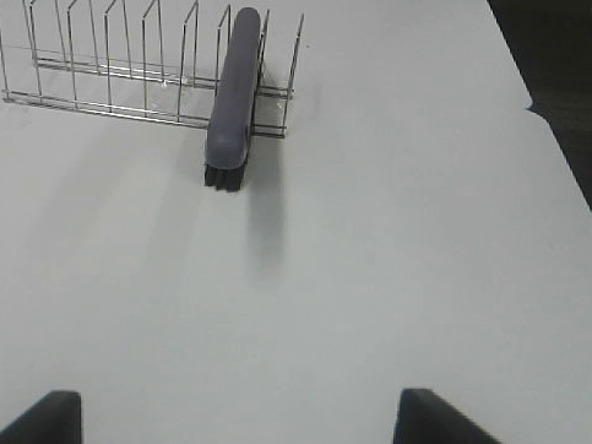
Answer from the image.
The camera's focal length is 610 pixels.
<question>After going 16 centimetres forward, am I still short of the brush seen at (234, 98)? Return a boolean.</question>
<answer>True</answer>
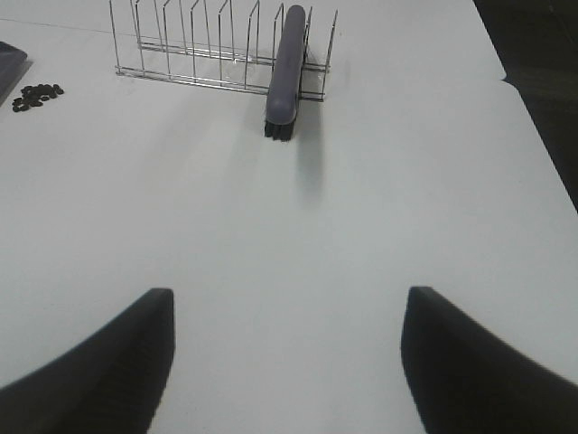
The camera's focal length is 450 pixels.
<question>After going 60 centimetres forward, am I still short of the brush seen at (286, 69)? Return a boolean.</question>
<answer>False</answer>
